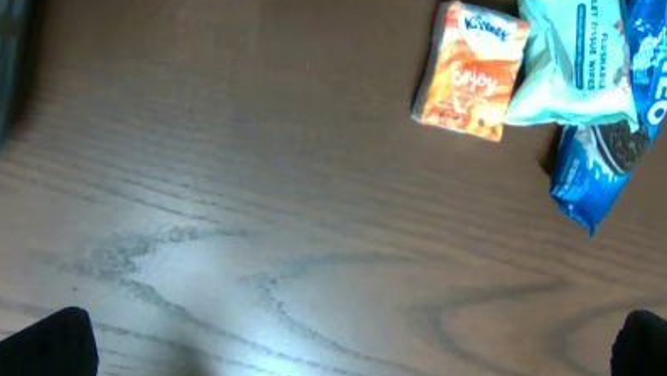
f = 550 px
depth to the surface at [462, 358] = 0.376m.
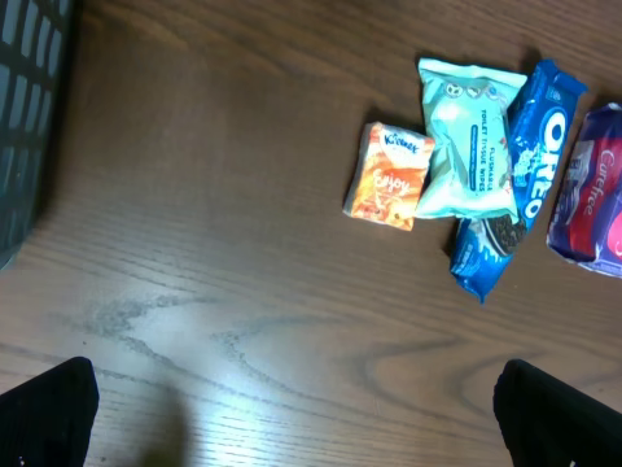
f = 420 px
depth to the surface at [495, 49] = 0.352m.
